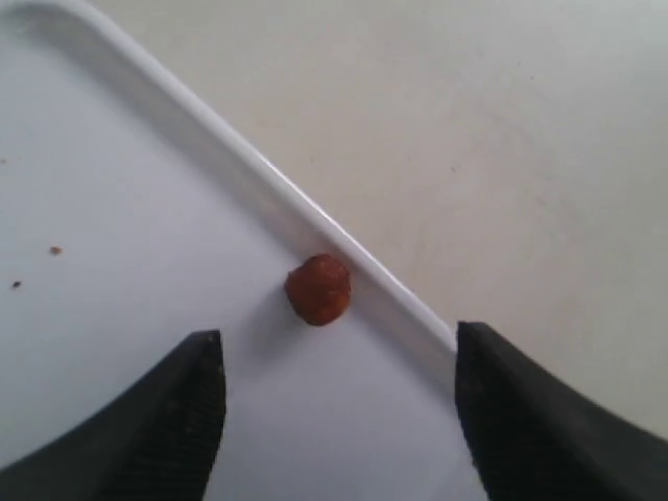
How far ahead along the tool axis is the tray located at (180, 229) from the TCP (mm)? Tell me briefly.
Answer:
About 79mm, forward only.
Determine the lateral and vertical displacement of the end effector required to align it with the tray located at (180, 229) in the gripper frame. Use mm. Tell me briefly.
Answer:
Slide 59mm left and 3mm up.
